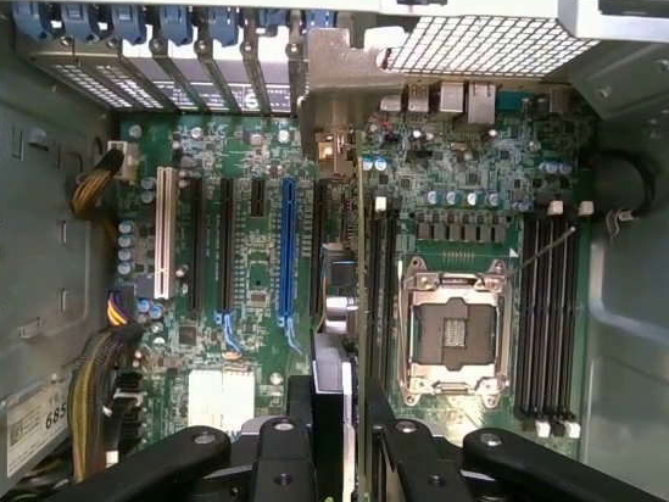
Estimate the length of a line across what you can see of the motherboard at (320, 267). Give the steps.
Actual size ≈ 31.5 cm
Opposite edges: (119, 262), (585, 274)
Apparent size = √((585 − 119)² + (274 − 262)²) = 466 px
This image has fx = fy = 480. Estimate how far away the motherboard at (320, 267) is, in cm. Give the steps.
Depth = focal length × actual size ÷ apparent size = 480 × 31.5 ÷ 466 = 32.4 cm
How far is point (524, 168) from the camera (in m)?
0.32
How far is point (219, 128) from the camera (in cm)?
32.0
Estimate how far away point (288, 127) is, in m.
0.32
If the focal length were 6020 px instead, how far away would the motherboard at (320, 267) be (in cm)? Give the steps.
Depth = focal length × actual size ÷ apparent size = 6020 × 31.5 ÷ 466 = 406.9 cm
